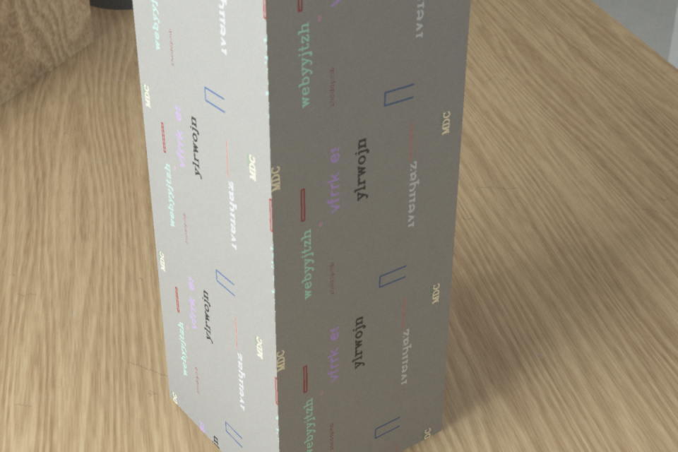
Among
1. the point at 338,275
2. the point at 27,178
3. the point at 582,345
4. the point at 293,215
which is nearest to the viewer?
the point at 293,215

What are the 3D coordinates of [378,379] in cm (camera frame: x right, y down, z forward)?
(1.3, 5.0, 35.3)

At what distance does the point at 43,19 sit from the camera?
66.3 cm

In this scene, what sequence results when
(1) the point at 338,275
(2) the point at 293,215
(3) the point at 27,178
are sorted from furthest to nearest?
1. (3) the point at 27,178
2. (1) the point at 338,275
3. (2) the point at 293,215

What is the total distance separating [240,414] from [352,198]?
90mm

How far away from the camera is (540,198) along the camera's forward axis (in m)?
0.539

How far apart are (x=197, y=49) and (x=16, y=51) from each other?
37.6 centimetres

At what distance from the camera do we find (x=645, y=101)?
645mm

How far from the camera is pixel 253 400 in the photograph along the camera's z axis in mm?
341

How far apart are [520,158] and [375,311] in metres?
0.263

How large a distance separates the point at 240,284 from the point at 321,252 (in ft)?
0.095

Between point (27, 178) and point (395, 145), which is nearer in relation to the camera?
point (395, 145)

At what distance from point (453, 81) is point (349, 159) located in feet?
0.134

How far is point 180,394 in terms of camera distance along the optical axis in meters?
0.393

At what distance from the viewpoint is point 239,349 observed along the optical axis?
0.339 metres

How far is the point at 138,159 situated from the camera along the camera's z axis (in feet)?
1.888

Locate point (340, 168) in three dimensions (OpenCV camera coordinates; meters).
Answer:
(0.001, -0.016, 0.303)

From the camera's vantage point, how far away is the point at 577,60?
2.305 feet

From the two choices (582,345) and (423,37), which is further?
(582,345)

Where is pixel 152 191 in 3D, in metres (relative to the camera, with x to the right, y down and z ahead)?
(-0.062, -0.011, 0.357)

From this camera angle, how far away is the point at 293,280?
0.310m

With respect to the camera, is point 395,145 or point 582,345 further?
point 582,345
